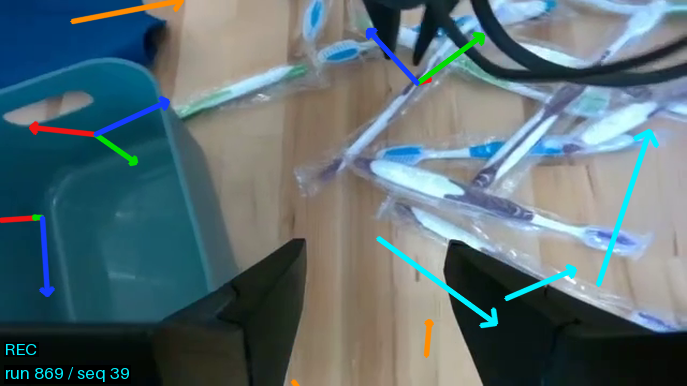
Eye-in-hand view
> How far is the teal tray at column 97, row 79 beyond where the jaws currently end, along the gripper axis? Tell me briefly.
108mm in the pointing direction.
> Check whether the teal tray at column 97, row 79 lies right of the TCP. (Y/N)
N
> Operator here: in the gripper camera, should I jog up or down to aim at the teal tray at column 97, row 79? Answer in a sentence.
The gripper should go up.
